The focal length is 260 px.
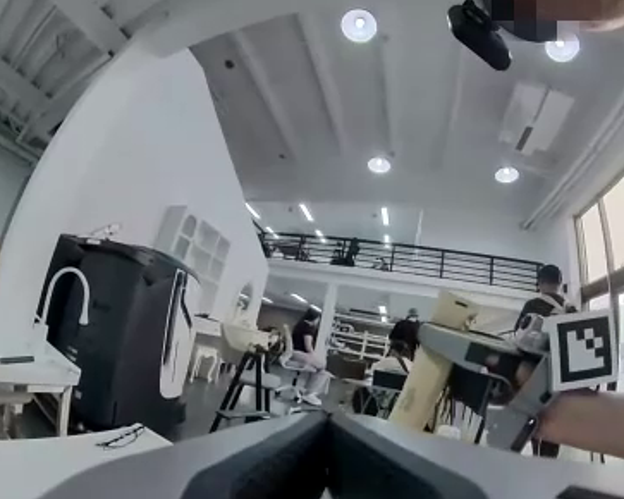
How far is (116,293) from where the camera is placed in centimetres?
111.3

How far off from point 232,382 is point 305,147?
6636 mm

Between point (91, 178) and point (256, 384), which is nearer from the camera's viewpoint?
point (256, 384)

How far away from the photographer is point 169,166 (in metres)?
2.650

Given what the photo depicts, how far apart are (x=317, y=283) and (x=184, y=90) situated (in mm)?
4895

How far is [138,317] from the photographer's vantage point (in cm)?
114.3

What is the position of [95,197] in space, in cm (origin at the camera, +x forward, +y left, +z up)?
(185.5, 180.9, 49.7)

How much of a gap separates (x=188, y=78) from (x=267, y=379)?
10.858ft

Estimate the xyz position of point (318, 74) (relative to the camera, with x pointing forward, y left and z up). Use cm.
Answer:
(514.8, -11.6, 373.4)

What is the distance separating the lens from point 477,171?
18.928 ft

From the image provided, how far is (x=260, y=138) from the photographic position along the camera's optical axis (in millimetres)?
6954

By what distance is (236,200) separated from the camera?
390.2 centimetres

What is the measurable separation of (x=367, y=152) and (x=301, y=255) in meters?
3.253

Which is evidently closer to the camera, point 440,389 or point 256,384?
point 440,389

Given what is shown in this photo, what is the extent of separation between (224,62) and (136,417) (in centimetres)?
616.5

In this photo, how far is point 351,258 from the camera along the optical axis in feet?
21.963

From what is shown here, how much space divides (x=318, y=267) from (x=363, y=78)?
14.321 ft

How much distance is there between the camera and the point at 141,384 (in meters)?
1.112

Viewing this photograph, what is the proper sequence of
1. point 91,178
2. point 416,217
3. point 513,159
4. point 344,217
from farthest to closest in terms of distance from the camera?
1. point 344,217
2. point 416,217
3. point 513,159
4. point 91,178

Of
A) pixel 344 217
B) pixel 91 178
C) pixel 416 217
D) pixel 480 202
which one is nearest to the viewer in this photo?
pixel 91 178

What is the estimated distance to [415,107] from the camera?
5.196 m

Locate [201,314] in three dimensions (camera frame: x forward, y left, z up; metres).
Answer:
(3.011, 1.370, -0.769)

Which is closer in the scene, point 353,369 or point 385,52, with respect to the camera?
point 353,369
